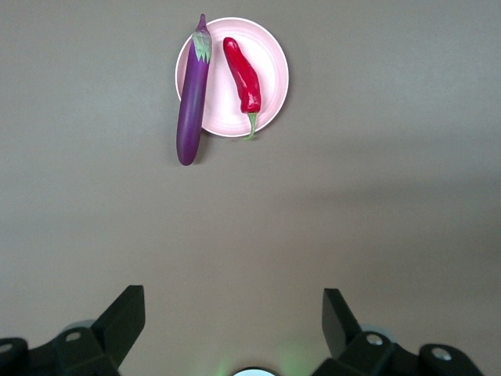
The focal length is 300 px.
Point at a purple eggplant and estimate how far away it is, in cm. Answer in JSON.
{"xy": [190, 117], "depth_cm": 50.7}
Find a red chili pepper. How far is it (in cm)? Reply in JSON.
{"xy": [244, 74], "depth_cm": 51.0}
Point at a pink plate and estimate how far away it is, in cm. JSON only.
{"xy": [225, 121], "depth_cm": 56.2}
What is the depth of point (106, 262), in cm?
64.5
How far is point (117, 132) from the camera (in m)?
0.580
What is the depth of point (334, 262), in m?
0.630
